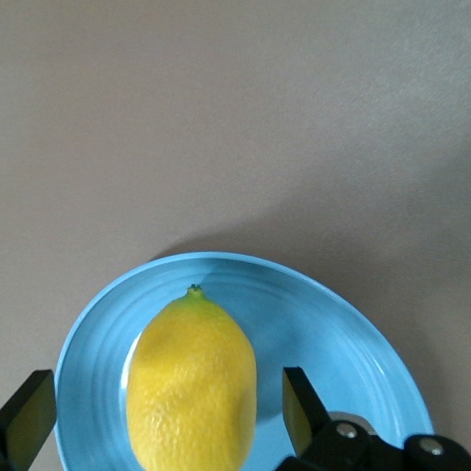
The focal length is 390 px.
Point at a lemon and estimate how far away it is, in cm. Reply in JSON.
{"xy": [193, 382], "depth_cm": 15.0}
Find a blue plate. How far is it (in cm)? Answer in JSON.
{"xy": [343, 342], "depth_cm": 18.2}
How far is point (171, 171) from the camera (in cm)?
21.3
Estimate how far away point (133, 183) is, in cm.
22.0
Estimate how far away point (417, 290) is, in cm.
18.3
